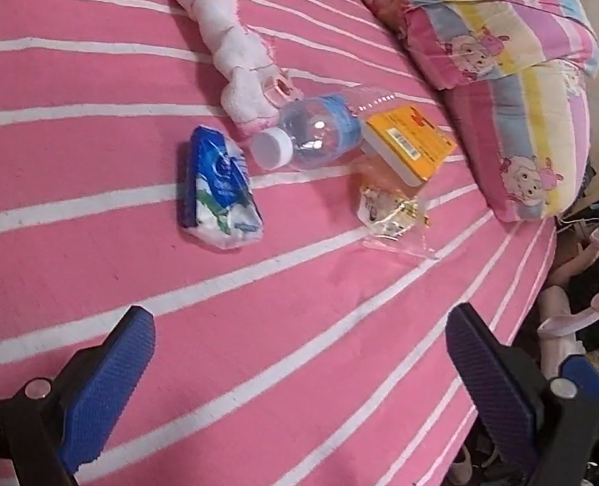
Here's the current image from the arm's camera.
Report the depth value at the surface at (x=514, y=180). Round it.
It's about 67 centimeters away.
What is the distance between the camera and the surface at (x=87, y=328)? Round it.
Roughly 17 centimeters.
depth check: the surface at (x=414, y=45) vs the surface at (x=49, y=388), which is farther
The surface at (x=414, y=45) is deeper.
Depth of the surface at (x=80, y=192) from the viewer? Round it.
20 centimeters from the camera.
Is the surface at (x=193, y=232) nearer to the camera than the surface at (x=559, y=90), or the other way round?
The surface at (x=193, y=232) is in front.
